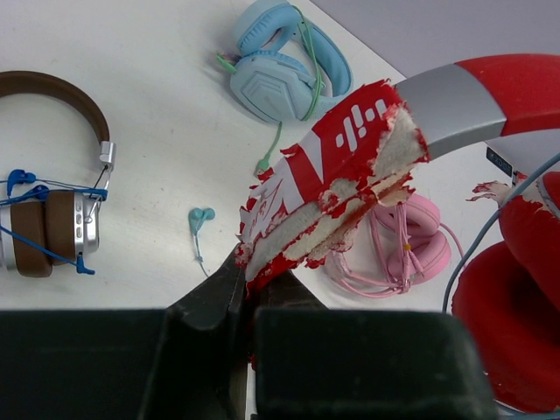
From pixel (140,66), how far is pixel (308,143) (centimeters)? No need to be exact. It comes to 45 centimeters.
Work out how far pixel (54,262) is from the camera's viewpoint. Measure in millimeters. About 335 millimeters.
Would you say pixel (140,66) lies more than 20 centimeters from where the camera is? Yes
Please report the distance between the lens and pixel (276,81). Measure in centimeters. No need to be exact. It's 46 centimeters away.
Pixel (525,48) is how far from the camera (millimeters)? Approximately 581 millimeters.
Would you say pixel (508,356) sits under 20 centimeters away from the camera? Yes
